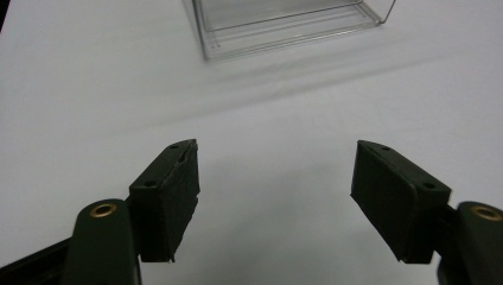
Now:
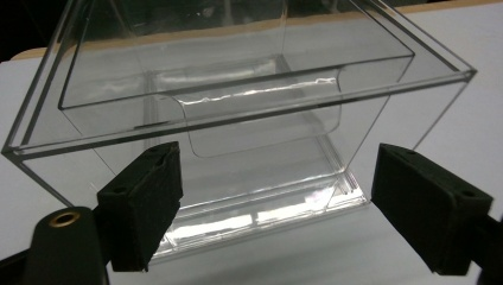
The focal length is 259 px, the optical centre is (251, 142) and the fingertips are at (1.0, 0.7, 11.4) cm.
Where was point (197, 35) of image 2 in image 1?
out of view
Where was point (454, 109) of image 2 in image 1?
out of view
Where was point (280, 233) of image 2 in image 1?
[312, 43]
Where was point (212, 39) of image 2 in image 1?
out of view
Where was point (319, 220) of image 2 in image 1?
[343, 35]
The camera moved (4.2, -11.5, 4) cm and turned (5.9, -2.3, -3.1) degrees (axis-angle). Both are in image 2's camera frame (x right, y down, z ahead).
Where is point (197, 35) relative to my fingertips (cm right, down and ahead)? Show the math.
Same point in image 1: out of view, so can't triangulate
Estimated depth ≈ 25.9 cm
Right of the camera ≈ -5.5 cm
Down from the camera ≈ -10.9 cm
From the fingertips = (right, down, depth) − fingertips = (-5.5, -10.9, 25.9) − (1.0, 0.7, 11.4) = (-6.5, -11.6, 14.5) cm
Between the fingers? no
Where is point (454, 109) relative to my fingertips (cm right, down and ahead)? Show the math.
Same point in image 1: out of view, so can't triangulate
Estimated depth ≈ 24.2 cm
Right of the camera ≈ 19.3 cm
Down from the camera ≈ -3.1 cm
From the fingertips = (right, down, depth) − fingertips = (19.3, -3.1, 24.2) − (1.0, 0.7, 11.4) = (18.3, -3.8, 12.8) cm
Between the fingers? no
